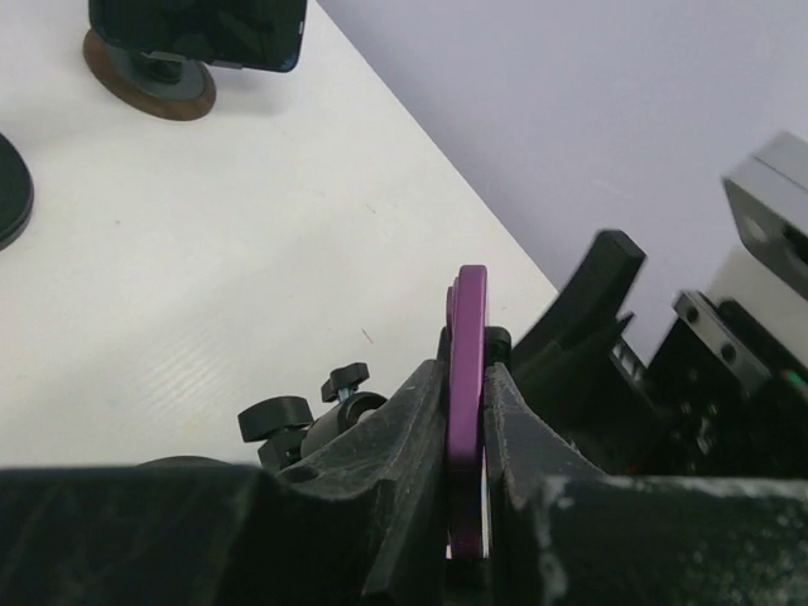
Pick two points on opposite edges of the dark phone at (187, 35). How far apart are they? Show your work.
Physical span ≈ 14.2 cm
Opposite edges: (100, 35), (302, 35)
Apparent span = 302 - 100 = 202 px
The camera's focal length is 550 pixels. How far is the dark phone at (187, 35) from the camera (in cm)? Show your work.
Depth = focal length × physical span / apparent span = 550 × 14.2 / 202 = 38.7 cm
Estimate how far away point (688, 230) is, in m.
0.653
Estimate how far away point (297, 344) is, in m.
0.411
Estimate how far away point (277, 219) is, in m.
0.454
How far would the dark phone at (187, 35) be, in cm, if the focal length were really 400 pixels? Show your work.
Depth = focal length × physical span / apparent span = 400 × 14.2 / 202 = 28.1 cm
